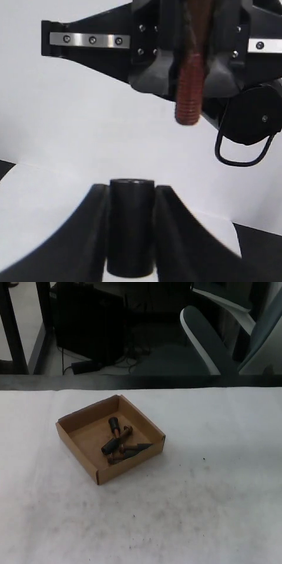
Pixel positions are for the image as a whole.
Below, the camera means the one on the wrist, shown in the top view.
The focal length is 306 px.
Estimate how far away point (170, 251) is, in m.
0.083
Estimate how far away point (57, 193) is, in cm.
71.8
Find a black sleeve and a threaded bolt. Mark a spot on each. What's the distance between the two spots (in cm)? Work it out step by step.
Black sleeve: pixel (131, 238), depth ≈ 10.3 cm
Threaded bolt: pixel (188, 101), depth ≈ 9.8 cm
Gap across the image ≈ 4.9 cm
Depth gap = 10.3 - 9.8 = 0.5 cm
Straight-line distance = √(gap across the image² + depth gap²) = √(4.9² + 0.5²) = 4.9 cm
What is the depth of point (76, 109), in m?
0.703
